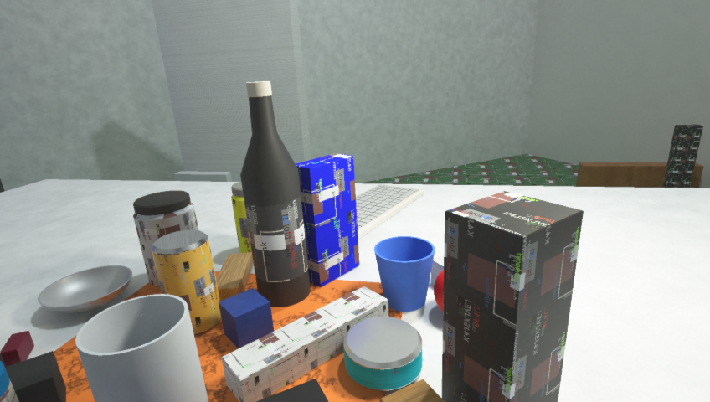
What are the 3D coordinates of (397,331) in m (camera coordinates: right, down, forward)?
(0.046, 0.143, 0.443)

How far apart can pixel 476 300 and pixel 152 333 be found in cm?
31.5

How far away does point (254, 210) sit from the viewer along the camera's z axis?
0.52 meters

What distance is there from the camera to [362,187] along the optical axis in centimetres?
109.8

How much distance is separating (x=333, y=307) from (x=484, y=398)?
0.21m

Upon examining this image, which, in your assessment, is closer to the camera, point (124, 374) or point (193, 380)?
point (124, 374)

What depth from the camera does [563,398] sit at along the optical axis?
0.39 metres

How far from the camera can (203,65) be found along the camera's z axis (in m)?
1.93

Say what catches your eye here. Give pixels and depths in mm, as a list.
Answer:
- box (298, 346): 425 mm
- cup (404, 275): 509 mm
- can (383, 353): 409 mm
- bottle (273, 207): 516 mm

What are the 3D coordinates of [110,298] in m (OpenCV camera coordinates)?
(-0.350, 0.139, 0.575)

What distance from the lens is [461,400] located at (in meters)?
0.36

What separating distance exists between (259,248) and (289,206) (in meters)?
0.07

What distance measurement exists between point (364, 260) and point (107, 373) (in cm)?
42.8

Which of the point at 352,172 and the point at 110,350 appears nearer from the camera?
the point at 110,350

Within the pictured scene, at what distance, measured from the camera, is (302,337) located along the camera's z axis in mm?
438

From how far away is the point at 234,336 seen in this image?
48.0cm

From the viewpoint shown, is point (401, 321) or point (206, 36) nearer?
point (401, 321)

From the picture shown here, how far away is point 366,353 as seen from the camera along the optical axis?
1.347 feet
